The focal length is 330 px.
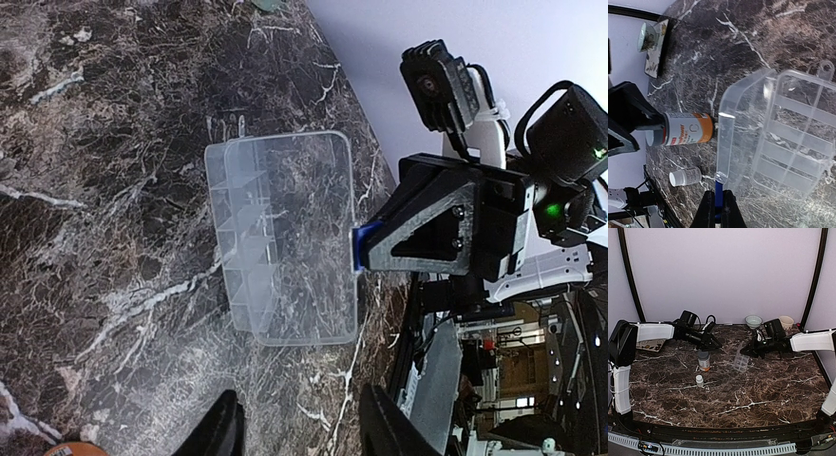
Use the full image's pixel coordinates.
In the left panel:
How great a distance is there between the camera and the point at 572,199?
0.20 meters

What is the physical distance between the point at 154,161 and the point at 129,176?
2.5 centimetres

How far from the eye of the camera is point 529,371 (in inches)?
140.67

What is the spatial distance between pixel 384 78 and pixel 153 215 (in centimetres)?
54.3

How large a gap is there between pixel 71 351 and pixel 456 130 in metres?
0.25

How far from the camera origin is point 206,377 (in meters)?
0.21

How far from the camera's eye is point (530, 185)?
15.6 centimetres

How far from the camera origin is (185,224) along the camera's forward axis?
0.729 feet

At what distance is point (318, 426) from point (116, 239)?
263 millimetres

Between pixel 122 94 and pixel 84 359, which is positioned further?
pixel 122 94

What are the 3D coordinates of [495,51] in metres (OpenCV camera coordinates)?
(0.372, -0.332, 0.465)

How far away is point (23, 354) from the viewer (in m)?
0.12

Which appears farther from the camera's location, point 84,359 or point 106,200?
point 106,200

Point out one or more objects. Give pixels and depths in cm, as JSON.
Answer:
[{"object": "box", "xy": [280, 247], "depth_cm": 17.1}]

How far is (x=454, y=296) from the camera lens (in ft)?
1.78

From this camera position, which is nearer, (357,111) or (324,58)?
(324,58)

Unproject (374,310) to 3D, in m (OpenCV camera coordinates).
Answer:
(0.110, 0.114, 0.441)

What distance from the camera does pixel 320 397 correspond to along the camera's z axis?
0.30 meters
